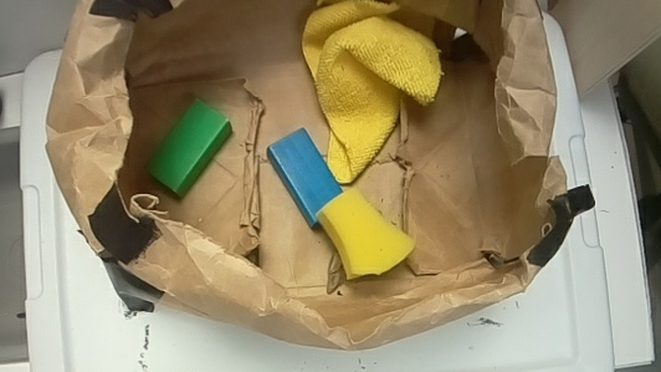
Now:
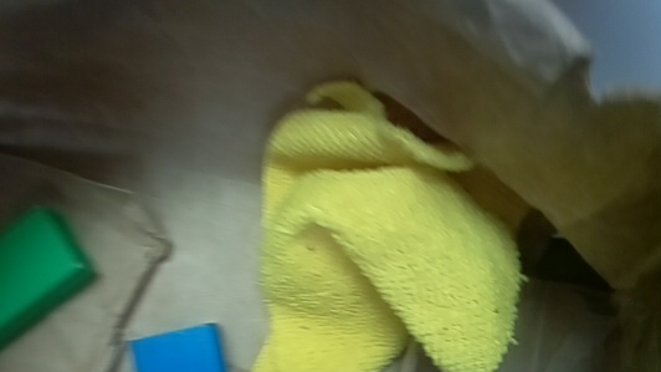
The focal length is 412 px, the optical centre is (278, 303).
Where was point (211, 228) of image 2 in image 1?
[282, 90]
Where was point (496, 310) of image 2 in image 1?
[430, 62]
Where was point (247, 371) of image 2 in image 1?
[326, 154]
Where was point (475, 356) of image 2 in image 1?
[428, 83]
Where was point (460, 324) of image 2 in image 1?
[417, 72]
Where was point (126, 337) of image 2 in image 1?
[257, 155]
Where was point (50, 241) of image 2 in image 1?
[208, 114]
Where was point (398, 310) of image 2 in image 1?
[389, 79]
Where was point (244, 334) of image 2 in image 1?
[317, 136]
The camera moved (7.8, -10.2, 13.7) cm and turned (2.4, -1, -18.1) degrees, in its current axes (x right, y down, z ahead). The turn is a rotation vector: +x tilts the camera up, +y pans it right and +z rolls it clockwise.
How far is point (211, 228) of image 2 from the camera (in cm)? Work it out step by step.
Match in image 1: (282, 90)
Lens distortion: small
With the camera's turn undone = (282, 90) rotated by (-2.4, 1, 18.1) degrees = (351, 123)
Shift in x = 351 − 211 = 140 px
Pixels from centre = 351 − 278 = 73 px
Depth = (focal length × move right − pixels from centre × move ahead) / shift = (412 × 7.8 − 73 × 13.7) / 140 = (3213.6 − 1000.1) / 140 = 2213.5 / 140 = 15.8 cm
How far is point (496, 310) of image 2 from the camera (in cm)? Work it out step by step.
Match in image 1: (430, 62)
Lens distortion: too large to triangulate
Depth by eye ≈ 10.8 cm
